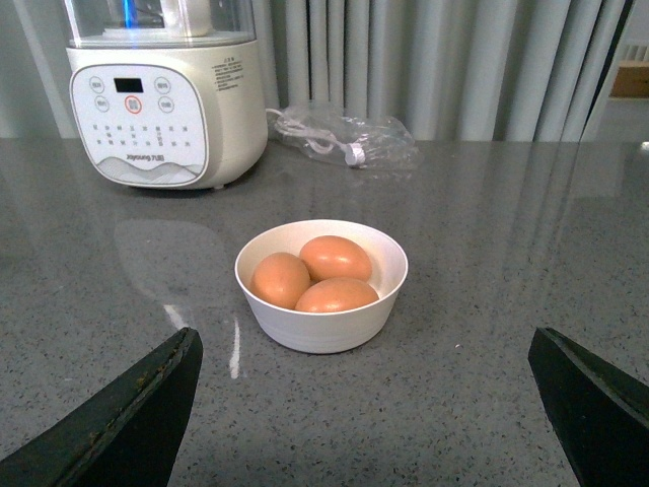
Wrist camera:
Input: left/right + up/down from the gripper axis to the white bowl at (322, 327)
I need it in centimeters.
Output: Left by 1.0 centimeters / down by 8.7 centimeters.
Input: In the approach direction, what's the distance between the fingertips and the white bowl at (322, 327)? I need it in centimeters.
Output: 10.5 centimeters.
